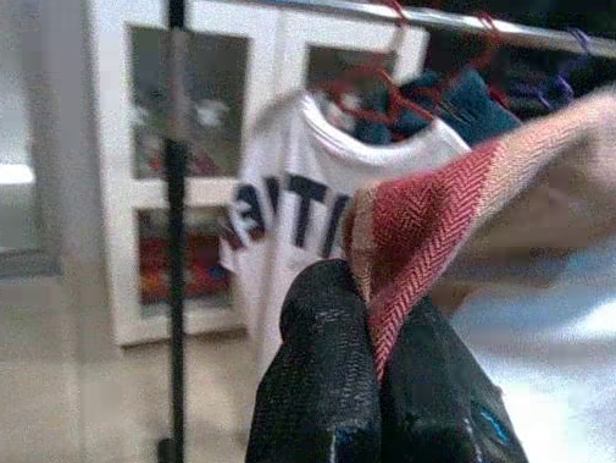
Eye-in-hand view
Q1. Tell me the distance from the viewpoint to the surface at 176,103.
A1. 555 millimetres

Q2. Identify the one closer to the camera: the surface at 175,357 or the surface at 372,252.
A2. The surface at 372,252

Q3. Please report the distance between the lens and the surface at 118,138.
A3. 961 millimetres

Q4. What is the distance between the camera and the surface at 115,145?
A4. 962 millimetres

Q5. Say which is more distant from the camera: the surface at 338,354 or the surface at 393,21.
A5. The surface at 393,21

